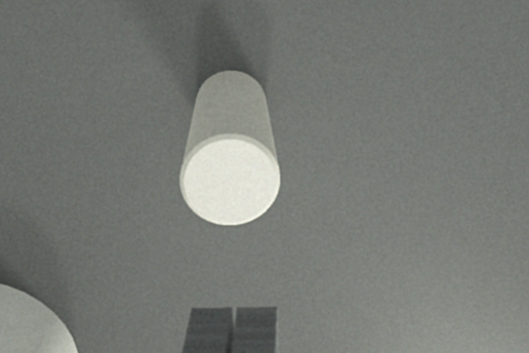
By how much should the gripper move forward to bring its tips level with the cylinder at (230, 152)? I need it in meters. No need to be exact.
0.07 m.
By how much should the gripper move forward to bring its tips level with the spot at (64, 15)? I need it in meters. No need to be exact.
0.14 m.
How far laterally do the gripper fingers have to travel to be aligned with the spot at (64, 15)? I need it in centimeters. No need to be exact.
8 cm left.
